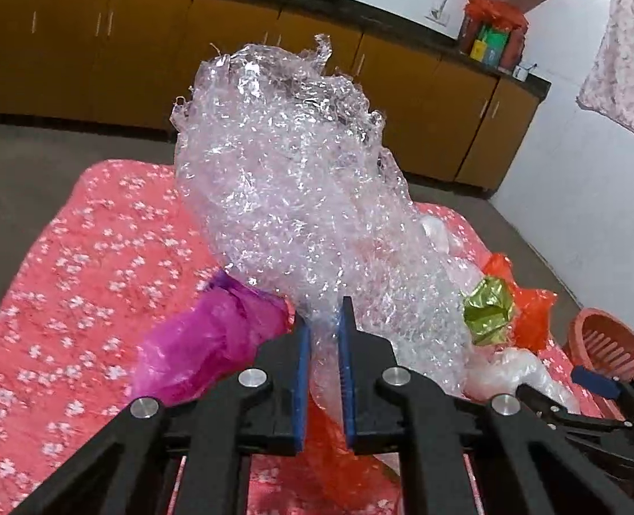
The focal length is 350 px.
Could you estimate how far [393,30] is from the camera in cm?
131.0

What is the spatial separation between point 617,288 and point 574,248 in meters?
0.34

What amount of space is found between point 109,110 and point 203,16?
2.017 ft

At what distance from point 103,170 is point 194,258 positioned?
191 millimetres

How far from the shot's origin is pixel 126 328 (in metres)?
0.23

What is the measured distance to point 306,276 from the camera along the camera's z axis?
0.360 ft

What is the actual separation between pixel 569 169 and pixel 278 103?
6.310 ft

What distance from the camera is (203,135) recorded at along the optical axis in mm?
113

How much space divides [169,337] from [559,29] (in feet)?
7.75

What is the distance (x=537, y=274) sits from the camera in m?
1.51

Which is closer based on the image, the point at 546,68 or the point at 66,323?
the point at 66,323

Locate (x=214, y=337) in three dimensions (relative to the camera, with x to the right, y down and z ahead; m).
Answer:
(-0.056, 0.044, 0.186)

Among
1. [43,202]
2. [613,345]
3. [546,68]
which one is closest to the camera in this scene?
[613,345]

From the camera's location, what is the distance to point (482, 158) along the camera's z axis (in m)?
1.83

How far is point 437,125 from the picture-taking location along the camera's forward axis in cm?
165.9

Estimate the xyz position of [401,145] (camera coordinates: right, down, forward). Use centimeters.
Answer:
(43.8, -57.0, 171.6)

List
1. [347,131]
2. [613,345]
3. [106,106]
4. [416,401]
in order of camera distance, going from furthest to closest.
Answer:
[106,106] > [613,345] > [347,131] > [416,401]

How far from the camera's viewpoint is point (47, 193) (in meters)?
1.02

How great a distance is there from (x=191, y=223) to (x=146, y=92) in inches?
53.44

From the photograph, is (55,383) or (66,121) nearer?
(55,383)

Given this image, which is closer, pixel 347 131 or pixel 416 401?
pixel 416 401

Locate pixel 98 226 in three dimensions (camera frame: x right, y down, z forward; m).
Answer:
(-0.209, -0.024, 0.291)

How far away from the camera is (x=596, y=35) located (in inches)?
45.10
